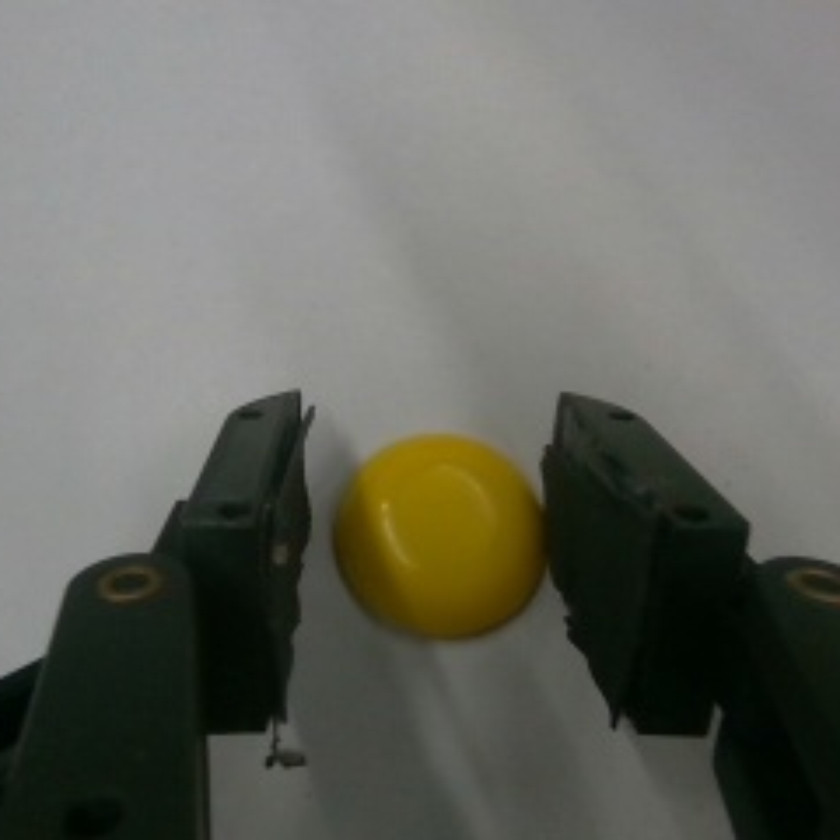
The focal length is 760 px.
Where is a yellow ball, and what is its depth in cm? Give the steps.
Position in the image: (439, 530)
Edge pixels: (337, 537), (540, 537)
Size in the image = 540 - 337 = 203 px
Physical size ≈ 2.4 cm
Depth = focal length * physical size / size in the image = 760 * 2.4 / 203 = 9.0 cm
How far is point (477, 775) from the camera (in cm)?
9.5
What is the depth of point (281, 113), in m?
0.14
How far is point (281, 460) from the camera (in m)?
0.08
